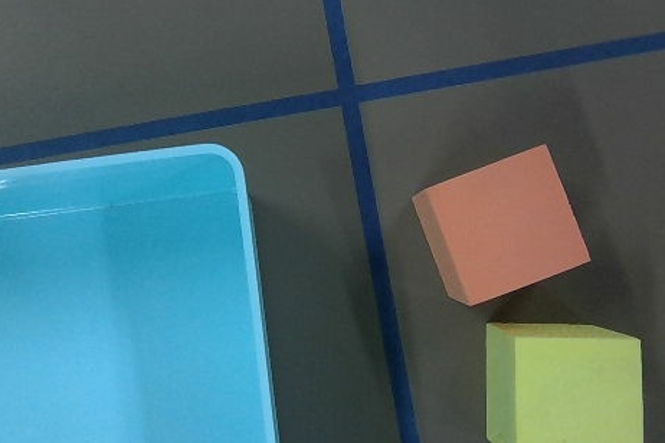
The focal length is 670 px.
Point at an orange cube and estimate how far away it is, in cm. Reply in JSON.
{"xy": [498, 223], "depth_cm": 32.4}
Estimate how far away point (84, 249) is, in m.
0.382
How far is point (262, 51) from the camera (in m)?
0.388
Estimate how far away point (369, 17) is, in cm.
38.7
